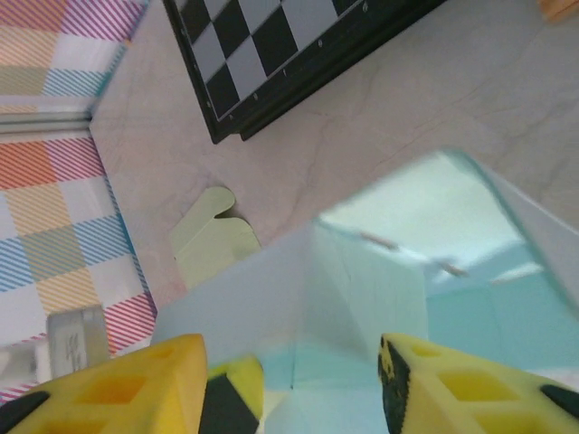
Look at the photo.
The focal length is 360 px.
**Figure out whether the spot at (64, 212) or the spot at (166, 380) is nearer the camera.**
The spot at (166, 380)

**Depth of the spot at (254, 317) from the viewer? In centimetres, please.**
Around 11.3 centimetres

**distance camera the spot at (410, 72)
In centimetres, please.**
Around 25.8 centimetres

